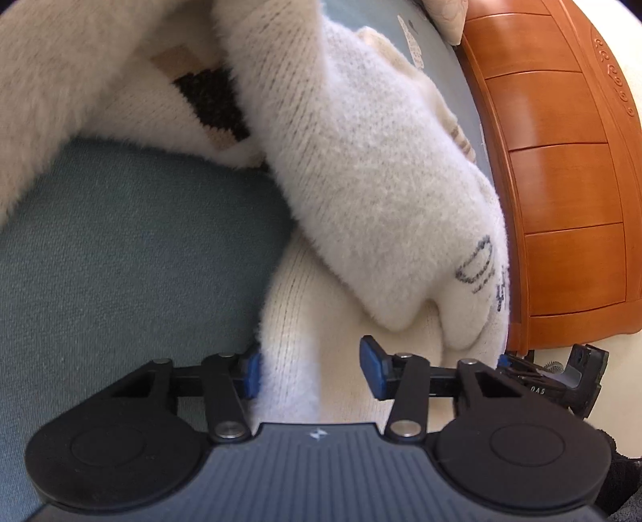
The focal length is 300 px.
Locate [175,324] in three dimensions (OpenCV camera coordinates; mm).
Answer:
(-60, 22, 115)

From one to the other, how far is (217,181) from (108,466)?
126 mm

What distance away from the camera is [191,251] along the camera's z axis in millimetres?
122

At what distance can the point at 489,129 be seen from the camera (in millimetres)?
744

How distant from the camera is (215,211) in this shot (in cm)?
13.3

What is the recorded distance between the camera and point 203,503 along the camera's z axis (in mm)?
38

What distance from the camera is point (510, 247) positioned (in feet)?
2.566

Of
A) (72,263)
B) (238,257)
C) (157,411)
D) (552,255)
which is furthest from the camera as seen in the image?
(552,255)

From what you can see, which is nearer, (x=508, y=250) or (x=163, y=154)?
(x=163, y=154)

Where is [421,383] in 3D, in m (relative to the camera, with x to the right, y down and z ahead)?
(0.032, 0.034, 0.082)

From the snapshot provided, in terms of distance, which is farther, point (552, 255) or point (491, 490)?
point (552, 255)

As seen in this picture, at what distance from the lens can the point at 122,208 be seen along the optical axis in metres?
0.099

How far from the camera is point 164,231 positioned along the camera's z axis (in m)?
0.113

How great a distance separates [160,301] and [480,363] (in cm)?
12.5

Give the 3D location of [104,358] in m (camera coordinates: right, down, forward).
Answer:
(-0.081, 0.033, 0.089)

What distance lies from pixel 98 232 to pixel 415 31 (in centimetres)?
63.7

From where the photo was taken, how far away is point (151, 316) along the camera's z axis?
107mm

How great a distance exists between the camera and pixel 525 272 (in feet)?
2.500

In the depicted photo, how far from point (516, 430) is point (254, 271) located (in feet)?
0.424

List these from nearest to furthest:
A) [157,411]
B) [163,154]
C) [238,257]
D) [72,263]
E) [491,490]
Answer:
[491,490], [157,411], [72,263], [163,154], [238,257]

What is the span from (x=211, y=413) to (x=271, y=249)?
102 millimetres

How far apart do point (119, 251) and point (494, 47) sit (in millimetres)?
1150

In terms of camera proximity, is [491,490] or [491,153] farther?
[491,153]
